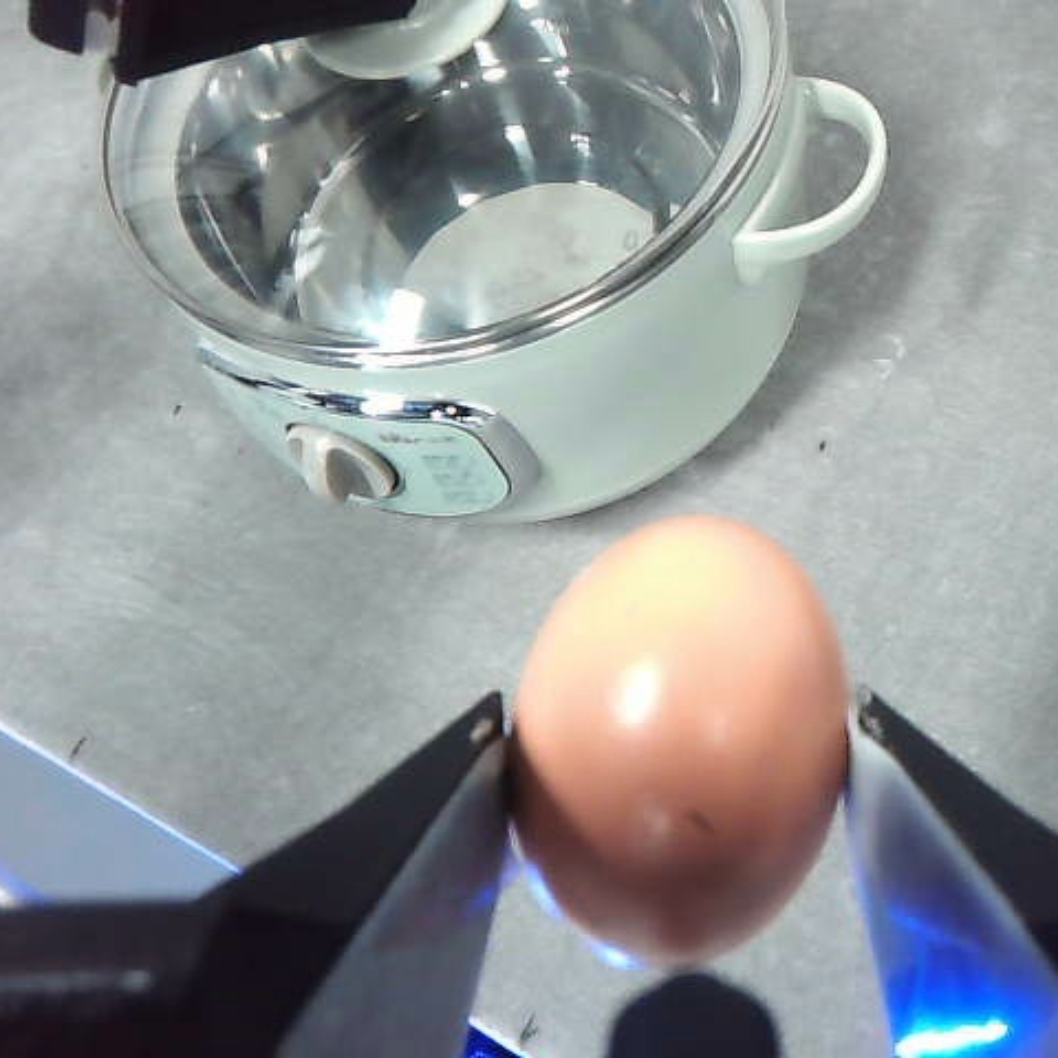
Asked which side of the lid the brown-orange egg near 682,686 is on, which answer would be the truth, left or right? right
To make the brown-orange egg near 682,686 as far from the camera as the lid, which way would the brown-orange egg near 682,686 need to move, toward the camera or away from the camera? away from the camera
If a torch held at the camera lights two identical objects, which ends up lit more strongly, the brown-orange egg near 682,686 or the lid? the brown-orange egg
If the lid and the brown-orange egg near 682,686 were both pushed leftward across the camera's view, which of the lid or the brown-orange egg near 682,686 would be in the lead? the lid
